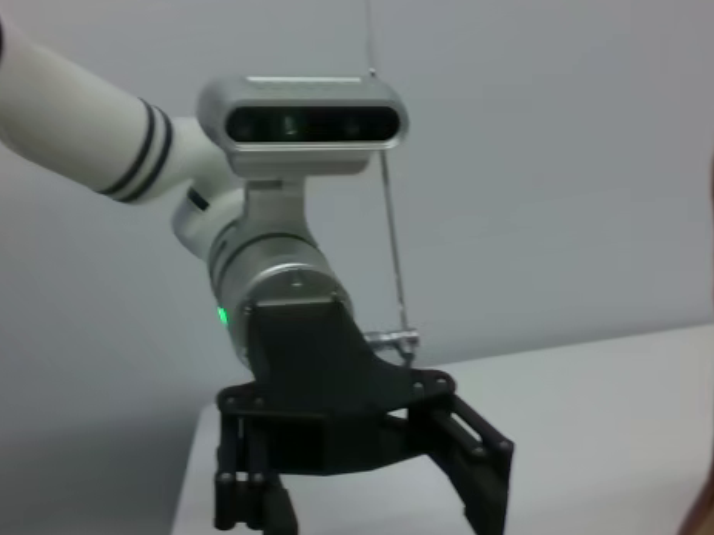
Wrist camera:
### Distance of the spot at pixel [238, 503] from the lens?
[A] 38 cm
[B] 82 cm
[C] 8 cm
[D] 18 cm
[A]

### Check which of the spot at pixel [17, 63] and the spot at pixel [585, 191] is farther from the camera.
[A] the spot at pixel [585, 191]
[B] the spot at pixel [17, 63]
[A]

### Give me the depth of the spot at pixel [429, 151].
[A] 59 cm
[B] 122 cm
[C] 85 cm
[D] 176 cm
[C]

